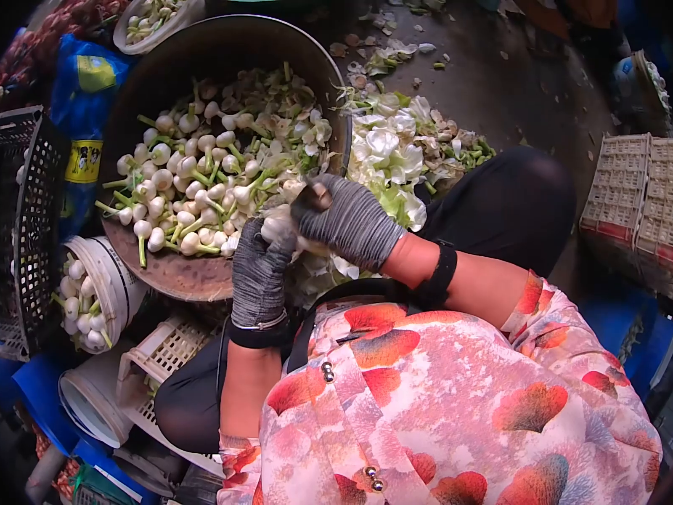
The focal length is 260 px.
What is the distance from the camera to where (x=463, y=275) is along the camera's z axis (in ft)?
0.79

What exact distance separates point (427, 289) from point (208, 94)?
2.322 ft

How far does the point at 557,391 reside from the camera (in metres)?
0.11

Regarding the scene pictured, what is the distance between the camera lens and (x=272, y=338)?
11.69 inches

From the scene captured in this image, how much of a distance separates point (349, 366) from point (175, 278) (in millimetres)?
494

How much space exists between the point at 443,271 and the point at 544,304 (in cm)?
12.9

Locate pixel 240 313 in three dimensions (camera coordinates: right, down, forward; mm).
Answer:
(-107, 67, 267)

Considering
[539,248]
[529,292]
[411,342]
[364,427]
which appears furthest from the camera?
[539,248]

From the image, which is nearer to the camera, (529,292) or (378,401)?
(378,401)

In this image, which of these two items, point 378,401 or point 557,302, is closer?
point 378,401

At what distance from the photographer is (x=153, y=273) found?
0.49 meters

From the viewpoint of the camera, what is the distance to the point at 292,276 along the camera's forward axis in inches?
23.24

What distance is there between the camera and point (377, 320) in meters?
0.27

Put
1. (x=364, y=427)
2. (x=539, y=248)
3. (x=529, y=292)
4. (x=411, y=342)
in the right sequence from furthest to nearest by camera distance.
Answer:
(x=539, y=248) > (x=529, y=292) > (x=411, y=342) > (x=364, y=427)

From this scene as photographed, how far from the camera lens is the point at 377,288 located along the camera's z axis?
0.34 m

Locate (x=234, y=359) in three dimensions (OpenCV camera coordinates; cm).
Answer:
(-12.2, 12.6, 27.3)

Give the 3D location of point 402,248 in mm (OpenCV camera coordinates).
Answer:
(66, -4, 252)

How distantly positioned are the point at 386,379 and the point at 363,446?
2.21 inches

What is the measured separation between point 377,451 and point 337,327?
160 mm

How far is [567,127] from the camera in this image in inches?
22.58

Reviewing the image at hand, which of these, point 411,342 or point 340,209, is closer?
point 411,342

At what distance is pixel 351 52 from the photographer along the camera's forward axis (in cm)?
54.9

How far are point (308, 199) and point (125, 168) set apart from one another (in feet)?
1.84
